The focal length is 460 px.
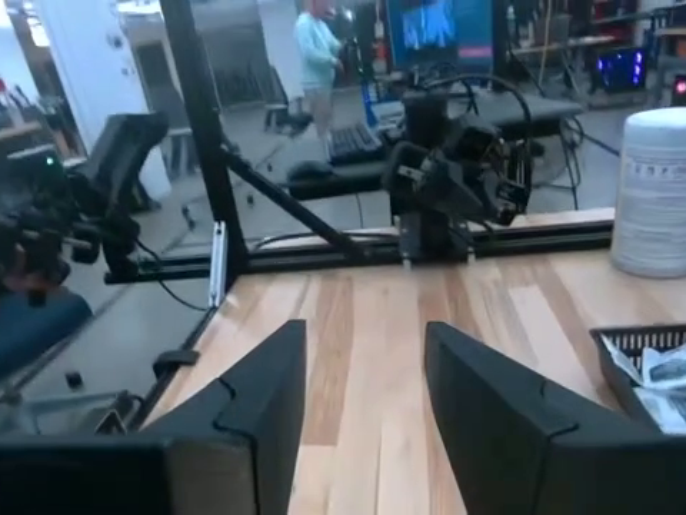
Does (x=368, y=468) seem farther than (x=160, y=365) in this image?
No

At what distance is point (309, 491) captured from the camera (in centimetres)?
41.2

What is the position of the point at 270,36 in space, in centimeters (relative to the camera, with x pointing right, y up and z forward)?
(-59.0, 179.4, 374.2)

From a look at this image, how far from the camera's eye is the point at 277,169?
123.1cm

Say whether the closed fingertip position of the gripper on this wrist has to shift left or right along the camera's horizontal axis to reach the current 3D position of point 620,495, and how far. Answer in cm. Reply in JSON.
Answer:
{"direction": "right", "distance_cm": 2.2}

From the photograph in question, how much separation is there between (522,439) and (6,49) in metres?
4.91

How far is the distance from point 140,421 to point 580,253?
2.277 feet

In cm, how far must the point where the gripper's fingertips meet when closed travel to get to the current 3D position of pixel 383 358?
48.0

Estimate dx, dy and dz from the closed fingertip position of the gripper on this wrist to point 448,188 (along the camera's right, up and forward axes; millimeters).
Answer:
(116, 100, 438)

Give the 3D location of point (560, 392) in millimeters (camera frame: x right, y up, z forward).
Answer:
(33, -21, 71)

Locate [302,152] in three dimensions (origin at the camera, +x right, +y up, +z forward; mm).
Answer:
(-118, 301, 1329)

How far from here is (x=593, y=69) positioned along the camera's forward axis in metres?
4.60

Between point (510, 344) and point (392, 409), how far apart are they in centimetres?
18.1

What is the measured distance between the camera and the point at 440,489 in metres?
0.40

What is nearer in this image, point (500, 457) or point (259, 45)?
point (500, 457)

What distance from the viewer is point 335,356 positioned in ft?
1.94

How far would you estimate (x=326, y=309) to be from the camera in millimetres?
698

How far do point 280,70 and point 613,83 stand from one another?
3273 mm

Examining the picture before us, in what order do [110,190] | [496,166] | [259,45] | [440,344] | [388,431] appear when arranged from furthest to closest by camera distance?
1. [259,45]
2. [110,190]
3. [496,166]
4. [388,431]
5. [440,344]

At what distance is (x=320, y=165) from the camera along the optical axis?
1219mm

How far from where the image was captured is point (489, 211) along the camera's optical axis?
546 mm

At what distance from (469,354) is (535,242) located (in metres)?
0.76

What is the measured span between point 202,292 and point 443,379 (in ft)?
2.63

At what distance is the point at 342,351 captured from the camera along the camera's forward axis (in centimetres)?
59.8

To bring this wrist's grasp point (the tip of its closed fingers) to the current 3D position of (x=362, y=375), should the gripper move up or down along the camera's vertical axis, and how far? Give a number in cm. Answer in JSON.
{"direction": "down", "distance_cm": 12.0}

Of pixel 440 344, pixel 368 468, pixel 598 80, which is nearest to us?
pixel 440 344

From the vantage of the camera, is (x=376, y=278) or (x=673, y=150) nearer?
(x=673, y=150)
